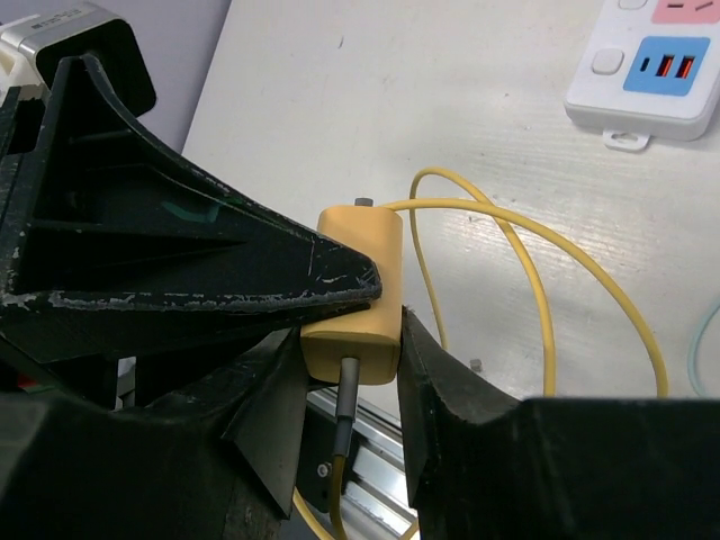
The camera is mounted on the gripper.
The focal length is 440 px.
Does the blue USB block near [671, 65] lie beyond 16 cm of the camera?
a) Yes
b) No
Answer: a
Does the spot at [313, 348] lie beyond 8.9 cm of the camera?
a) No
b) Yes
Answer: b
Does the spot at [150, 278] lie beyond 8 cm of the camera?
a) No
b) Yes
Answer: b
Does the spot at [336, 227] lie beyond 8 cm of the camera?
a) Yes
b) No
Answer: a
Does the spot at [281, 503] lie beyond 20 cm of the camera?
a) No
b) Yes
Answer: a
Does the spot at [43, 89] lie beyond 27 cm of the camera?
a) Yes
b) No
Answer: b
